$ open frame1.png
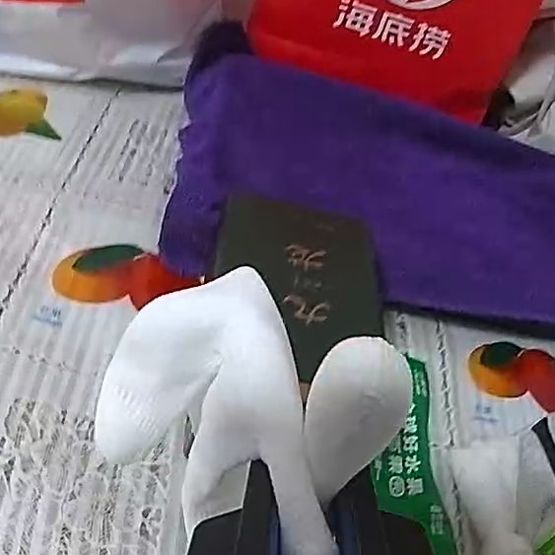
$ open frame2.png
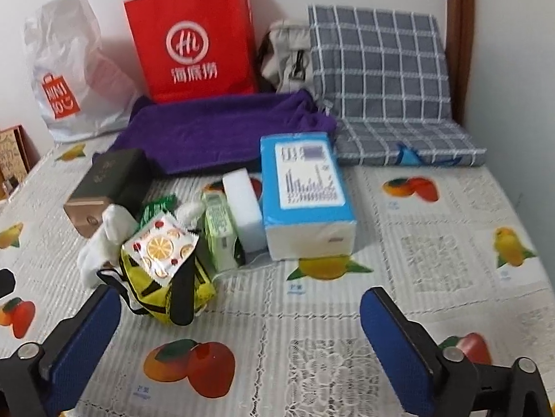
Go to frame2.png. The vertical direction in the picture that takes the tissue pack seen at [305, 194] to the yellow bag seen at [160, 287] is down.
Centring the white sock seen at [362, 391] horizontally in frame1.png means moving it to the left.
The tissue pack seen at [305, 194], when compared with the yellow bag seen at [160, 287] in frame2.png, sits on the right.
